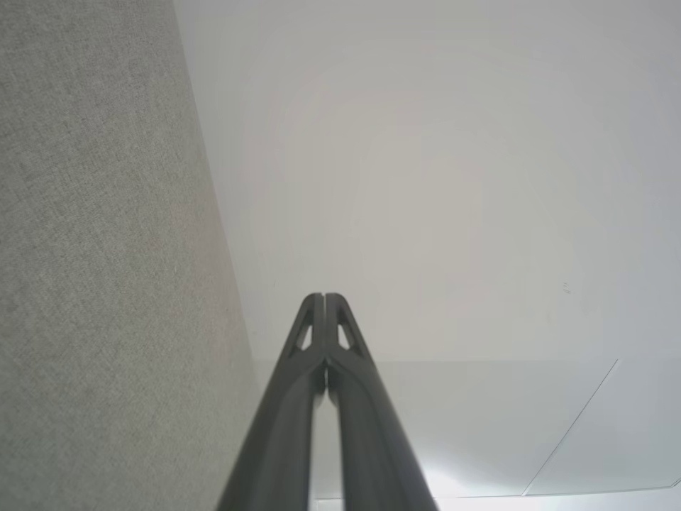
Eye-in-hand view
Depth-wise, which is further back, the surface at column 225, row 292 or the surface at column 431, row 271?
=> the surface at column 431, row 271
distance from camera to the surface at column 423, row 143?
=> 51.9 centimetres
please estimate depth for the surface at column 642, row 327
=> 68.4 centimetres
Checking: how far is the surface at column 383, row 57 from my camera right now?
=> 45.4 centimetres
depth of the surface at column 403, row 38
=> 43.9 centimetres
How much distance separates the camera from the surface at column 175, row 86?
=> 28.0 centimetres
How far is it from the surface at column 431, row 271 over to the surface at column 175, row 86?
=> 51.0 centimetres
